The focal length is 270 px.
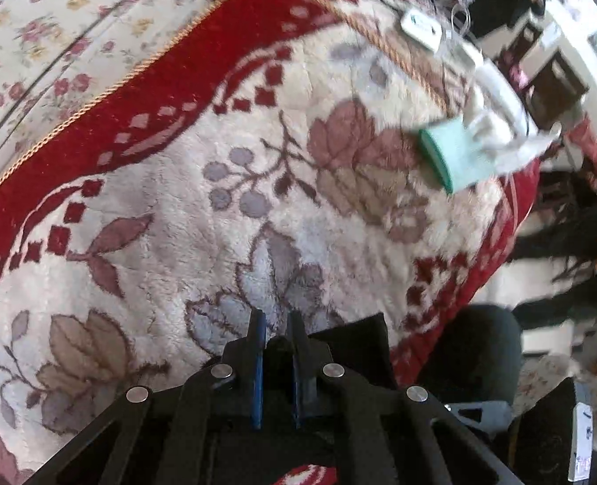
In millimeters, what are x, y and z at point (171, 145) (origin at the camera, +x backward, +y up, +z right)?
(-231, 95, -120)

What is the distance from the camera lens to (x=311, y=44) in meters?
0.25

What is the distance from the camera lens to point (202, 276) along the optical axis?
0.654 ft

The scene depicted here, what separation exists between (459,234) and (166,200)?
0.30 metres

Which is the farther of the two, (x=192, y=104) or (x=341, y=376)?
(x=192, y=104)

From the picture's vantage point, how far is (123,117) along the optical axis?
22.0 centimetres

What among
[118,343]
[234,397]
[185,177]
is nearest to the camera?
[234,397]

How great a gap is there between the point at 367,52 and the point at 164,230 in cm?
27.7

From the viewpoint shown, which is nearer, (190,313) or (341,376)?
(341,376)

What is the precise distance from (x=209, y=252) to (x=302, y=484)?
9.25 inches

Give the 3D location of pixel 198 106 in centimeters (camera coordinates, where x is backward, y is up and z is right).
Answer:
(-24.8, 14.6, -10.3)

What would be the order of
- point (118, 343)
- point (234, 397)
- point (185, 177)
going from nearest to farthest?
1. point (234, 397)
2. point (118, 343)
3. point (185, 177)

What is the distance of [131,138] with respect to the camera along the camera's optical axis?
0.22 meters

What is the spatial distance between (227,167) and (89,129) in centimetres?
16.4

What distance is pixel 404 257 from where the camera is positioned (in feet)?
0.87

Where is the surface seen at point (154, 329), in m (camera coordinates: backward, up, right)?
(-0.172, -0.064, -0.105)

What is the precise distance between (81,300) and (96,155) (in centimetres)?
14.3

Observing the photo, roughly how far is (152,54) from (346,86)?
9.40 inches

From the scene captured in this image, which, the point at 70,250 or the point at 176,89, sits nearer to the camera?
the point at 70,250

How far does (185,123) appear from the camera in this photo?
23.9 centimetres

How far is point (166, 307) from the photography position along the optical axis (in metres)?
0.18

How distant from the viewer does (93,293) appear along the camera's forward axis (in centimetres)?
16.3

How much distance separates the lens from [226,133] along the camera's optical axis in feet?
0.82
